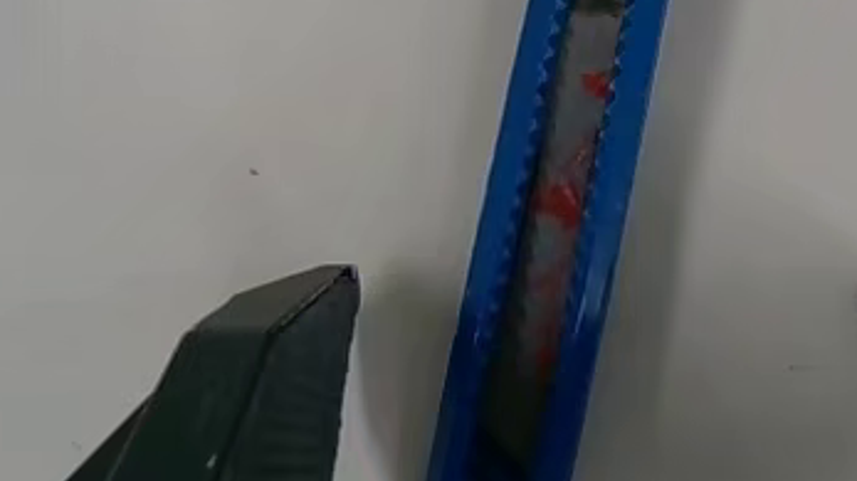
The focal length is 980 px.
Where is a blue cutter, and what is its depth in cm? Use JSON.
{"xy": [579, 129], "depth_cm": 10.3}
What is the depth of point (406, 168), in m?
0.108
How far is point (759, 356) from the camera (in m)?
0.102
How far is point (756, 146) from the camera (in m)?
0.104
